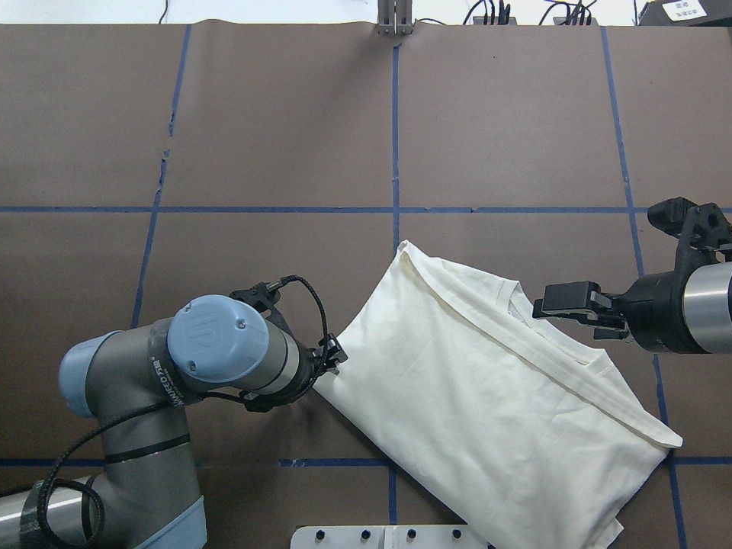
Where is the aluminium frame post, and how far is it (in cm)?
(394, 17), 99.0 cm
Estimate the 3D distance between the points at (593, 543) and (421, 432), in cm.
26.9
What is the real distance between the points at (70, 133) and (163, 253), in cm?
30.3
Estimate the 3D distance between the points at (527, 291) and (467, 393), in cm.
19.1
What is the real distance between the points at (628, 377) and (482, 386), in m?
0.221
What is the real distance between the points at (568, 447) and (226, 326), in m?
0.522
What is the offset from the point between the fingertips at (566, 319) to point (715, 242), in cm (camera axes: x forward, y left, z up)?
-13.5, -9.2, 8.0
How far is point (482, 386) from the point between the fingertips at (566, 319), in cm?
22.4
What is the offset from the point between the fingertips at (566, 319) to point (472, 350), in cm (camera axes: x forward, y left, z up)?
19.9, 8.4, -6.4
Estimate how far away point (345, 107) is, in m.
0.974
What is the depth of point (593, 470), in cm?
73.1
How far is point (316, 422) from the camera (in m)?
0.775
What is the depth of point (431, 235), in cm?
88.6
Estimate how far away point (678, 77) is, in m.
1.001
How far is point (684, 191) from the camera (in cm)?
91.5
